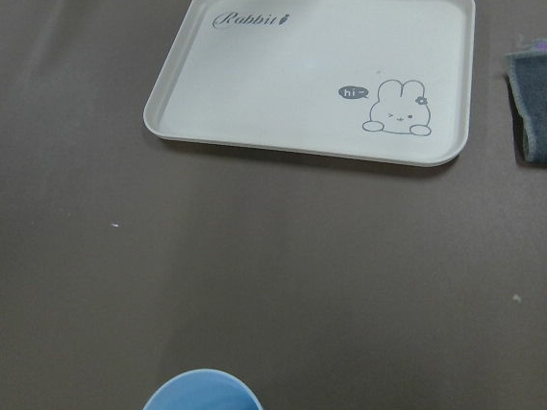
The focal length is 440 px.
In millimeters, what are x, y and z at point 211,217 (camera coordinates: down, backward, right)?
(11, -393, -55)

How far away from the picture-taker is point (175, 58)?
48.5cm

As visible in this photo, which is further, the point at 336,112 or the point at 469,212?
the point at 336,112

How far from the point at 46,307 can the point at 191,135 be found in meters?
0.199

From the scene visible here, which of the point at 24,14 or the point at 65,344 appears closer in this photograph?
the point at 65,344

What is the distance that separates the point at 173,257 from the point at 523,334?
0.273 meters

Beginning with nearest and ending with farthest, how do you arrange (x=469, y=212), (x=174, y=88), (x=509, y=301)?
(x=509, y=301) < (x=469, y=212) < (x=174, y=88)

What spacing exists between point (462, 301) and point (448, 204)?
0.080 meters

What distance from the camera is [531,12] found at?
17.22 inches

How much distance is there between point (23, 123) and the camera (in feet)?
1.600

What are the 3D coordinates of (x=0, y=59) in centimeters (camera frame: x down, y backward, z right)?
(-18.1, -54.6, -33.8)

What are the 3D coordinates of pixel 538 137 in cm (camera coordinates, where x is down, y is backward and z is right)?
(-5.4, -35.7, 21.3)

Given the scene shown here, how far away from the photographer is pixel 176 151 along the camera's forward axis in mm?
434

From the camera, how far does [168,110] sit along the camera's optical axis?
1.501 feet

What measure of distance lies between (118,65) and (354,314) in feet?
1.239

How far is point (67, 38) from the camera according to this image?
542mm

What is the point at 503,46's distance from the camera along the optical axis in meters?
0.424

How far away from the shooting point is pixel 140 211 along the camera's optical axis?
1.342ft

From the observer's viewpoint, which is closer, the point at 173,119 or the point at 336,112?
the point at 336,112

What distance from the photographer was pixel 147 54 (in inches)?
19.84

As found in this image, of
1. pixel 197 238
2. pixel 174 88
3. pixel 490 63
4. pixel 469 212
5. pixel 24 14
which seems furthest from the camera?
pixel 24 14

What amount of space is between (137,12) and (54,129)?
0.181 m

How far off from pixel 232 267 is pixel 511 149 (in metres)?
0.254
